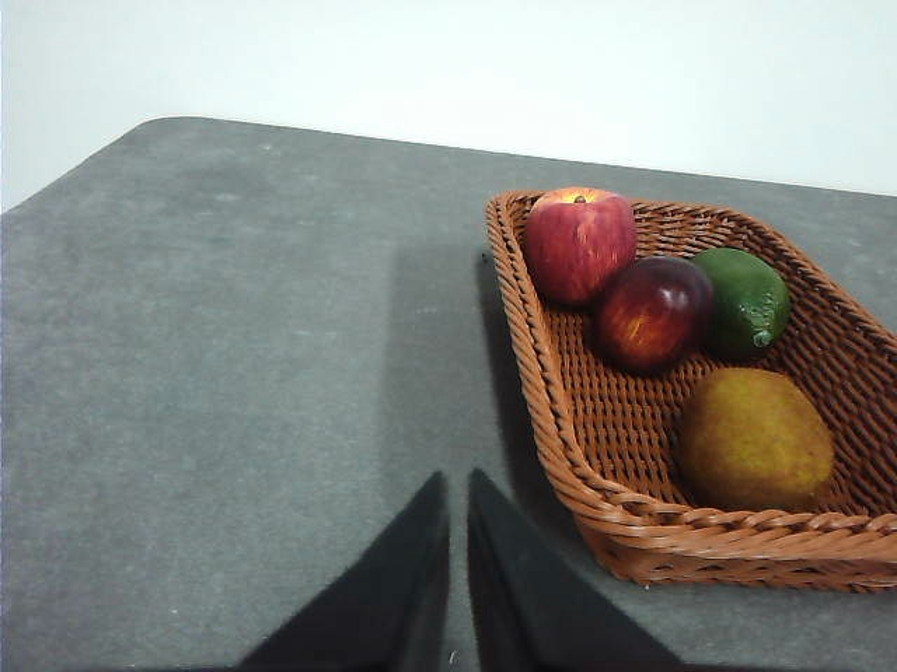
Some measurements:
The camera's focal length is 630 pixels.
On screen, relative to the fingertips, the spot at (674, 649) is lower.
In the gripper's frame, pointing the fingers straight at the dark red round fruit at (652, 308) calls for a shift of 98mm to the right and 30mm down.
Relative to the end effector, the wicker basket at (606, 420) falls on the right.
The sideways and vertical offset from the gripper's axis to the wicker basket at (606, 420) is 73mm to the right and 80mm down.
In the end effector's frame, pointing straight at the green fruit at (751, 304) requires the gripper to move down.
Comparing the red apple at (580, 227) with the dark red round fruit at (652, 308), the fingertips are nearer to the dark red round fruit.
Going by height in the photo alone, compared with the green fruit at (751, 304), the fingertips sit lower.
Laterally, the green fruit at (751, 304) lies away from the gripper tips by 160mm to the right.
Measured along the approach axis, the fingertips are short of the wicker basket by 179mm.
